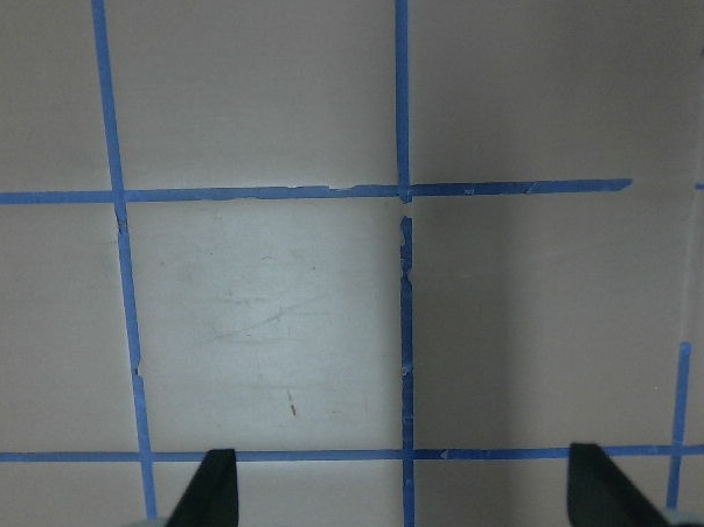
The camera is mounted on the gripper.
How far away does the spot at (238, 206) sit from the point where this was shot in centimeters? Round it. 46
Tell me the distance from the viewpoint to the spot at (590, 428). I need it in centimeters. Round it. 48
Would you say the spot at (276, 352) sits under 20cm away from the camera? No
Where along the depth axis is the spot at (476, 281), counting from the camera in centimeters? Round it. 46
